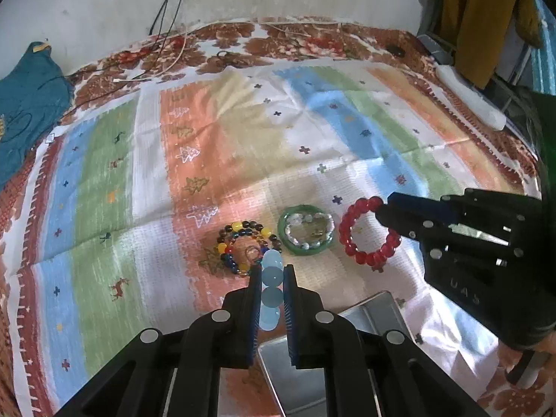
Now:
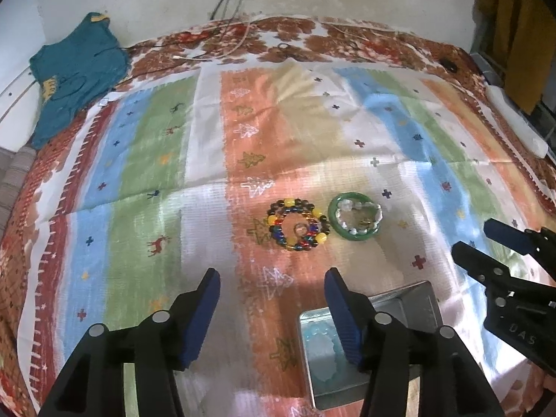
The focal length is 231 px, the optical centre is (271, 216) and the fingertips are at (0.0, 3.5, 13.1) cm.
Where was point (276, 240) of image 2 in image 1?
[228, 268]
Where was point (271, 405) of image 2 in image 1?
out of view
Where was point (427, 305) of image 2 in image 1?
[392, 313]
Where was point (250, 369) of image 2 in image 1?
[227, 397]
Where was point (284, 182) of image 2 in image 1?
[229, 206]
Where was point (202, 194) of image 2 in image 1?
[151, 231]
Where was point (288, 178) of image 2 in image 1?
[232, 201]
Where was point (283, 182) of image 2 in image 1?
[228, 206]
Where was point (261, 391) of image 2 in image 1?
[242, 414]
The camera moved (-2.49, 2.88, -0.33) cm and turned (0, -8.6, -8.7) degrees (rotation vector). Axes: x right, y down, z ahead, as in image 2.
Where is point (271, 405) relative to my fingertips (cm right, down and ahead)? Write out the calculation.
In image 1: out of view, so can't triangulate
Depth by eye ~ 17.7 cm
Right of the camera ~ -0.1 cm
Down from the camera ~ 19.1 cm
Offset = (right, down, depth) - fingertips = (-0.1, 19.1, 17.7) - (0.0, 3.5, 13.1) = (-0.1, 15.6, 4.6) cm
Is that point where the fingertips would close? no
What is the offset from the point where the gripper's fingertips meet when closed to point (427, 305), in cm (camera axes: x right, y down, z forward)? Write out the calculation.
In image 1: (392, 313)
Lens distortion: large, but it mostly cancels out here
With the camera's turn undone = (392, 313) rotated by (0, 8.6, 8.7) degrees = (422, 344)
Parallax in y = 344 - 305 = 39 px
Pixels from centre = 344 - 216 = 128 px
Depth = (focal length * move down - pixels from centre * move ahead) / parallax = (231 * 2.88 - 128 * (-0.33)) / 39 = (665.28 - (-42.24)) / 39 = 707.52 / 39 = 18.1 cm
Right of the camera ~ 15.7 cm
Down from the camera ~ 8.9 cm
Offset = (right, down, depth) - fingertips = (15.7, 8.9, 18.1) - (0.0, 3.5, 13.1) = (15.7, 5.4, 5.0) cm
Is that point where the fingertips would close? no
